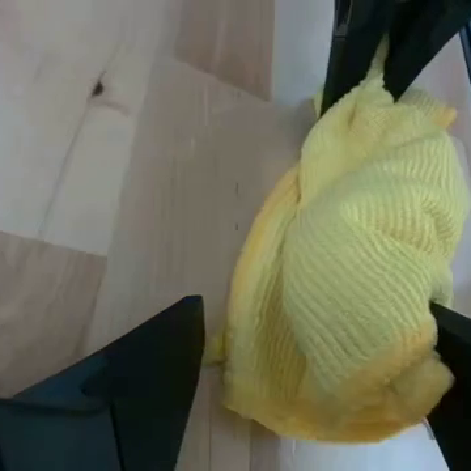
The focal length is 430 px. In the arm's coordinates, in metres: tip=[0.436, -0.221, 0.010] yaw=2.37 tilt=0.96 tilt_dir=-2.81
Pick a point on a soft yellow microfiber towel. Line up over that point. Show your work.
Soft yellow microfiber towel: pixel (339, 377)
Spot straight below the gripper: (296, 313)
Error right in the image ≈ -0.004 m
Error up in the image ≈ -0.019 m
Image right, in the arm's axes = (cos(yaw), sin(yaw)) = (cos(2.37), sin(2.37)) = (-0.717, 0.697)
Image up, in the arm's axes = (-sin(yaw), cos(yaw)) = (-0.697, -0.717)
Move = error right * image right + error up * image up = -0.004 * (-0.717, 0.697) + (-0.019) * (-0.697, -0.717) = (0.016, 0.011) m
Goal = tip + move = (0.436, -0.221) + (0.016, 0.011) = (0.452, -0.210) m
Distance to move = sqrt(0.016^2 + 0.011^2) = 0.019 m
Lined up before the move (within 0.02 m)? 0.019 < 0.02, so yes
